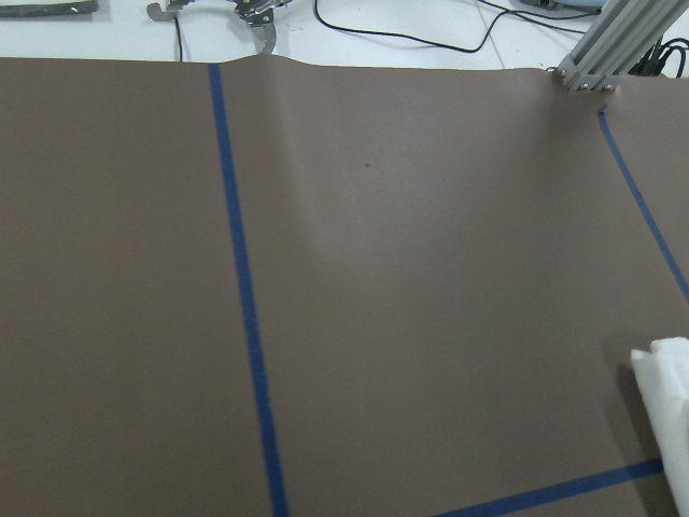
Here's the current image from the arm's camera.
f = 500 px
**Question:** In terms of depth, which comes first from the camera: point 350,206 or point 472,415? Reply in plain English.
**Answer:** Point 472,415 sits closer.

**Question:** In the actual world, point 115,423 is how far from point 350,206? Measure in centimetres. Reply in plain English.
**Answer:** Just about 23.4cm.

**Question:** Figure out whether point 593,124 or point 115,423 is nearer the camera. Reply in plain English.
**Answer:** Closer: point 115,423

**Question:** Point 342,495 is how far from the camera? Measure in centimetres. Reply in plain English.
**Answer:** Approximately 32.1cm.

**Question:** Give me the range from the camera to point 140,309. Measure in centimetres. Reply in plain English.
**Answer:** Roughly 34.2cm.

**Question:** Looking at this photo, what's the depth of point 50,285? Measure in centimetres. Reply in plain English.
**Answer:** Close to 33.5cm.

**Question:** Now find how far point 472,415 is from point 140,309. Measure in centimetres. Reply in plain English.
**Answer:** It comes to 24.6cm.

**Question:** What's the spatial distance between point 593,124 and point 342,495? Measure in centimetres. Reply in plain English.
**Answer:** They're about 45.2cm apart.

